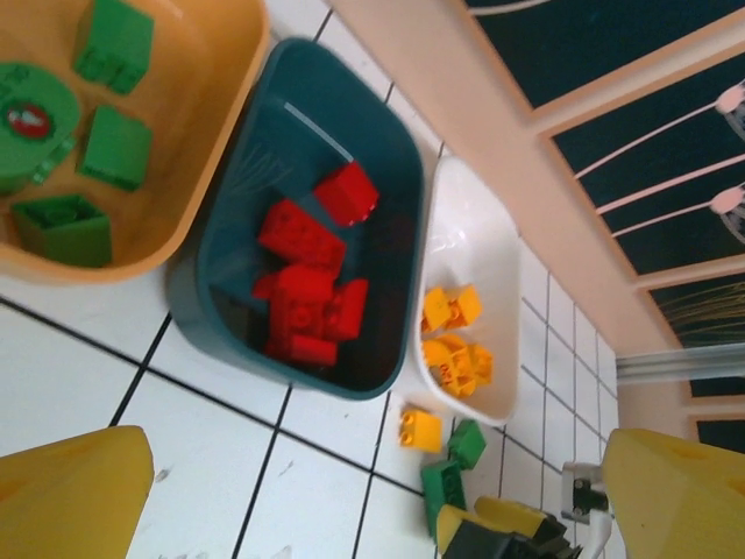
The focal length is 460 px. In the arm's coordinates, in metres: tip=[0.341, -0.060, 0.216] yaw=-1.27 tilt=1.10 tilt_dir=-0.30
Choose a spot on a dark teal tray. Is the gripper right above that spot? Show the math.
Dark teal tray: at (384, 151)
Going straight down, the gripper lands at: (63, 453)
Gap right in the image ≈ 0.185 m
Gap up in the image ≈ 0.253 m
Image right, in the arm's axes = (cos(yaw), sin(yaw)) = (cos(-1.27), sin(-1.27)) = (0.296, -0.955)
Image up, in the arm's axes = (-sin(yaw), cos(yaw)) = (0.955, 0.296)
Move = gap right × image right + gap up × image up = 0.185 × (0.296, -0.955) + 0.253 × (0.955, 0.296) = (0.296, -0.102) m
New position = tip + move = (0.341, -0.060) + (0.296, -0.102) = (0.637, -0.162) m
Distance to move = √(0.296² + (-0.102)²) = 0.313 m
Lined up (within 0.02 m)? 0.313 ≥ 0.02, so no
